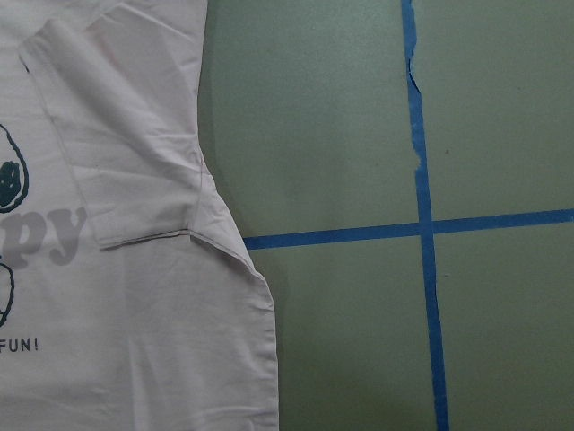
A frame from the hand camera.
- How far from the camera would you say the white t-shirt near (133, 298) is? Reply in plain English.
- Approximately 0.323 metres.
